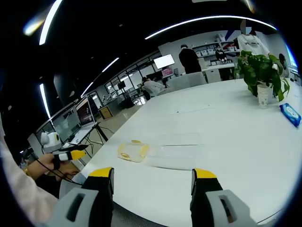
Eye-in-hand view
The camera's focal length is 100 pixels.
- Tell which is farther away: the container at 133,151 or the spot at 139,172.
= container at 133,151
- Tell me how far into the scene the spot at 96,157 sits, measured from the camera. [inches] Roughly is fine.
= 21
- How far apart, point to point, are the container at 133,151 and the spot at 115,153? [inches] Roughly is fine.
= 5
